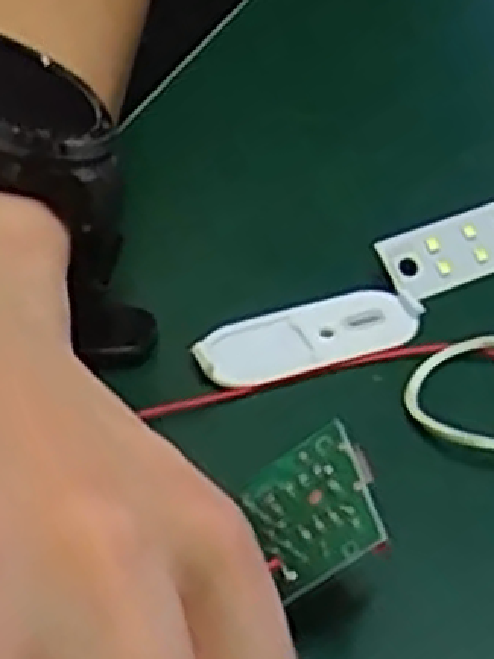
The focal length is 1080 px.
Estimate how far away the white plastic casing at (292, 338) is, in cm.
23.5
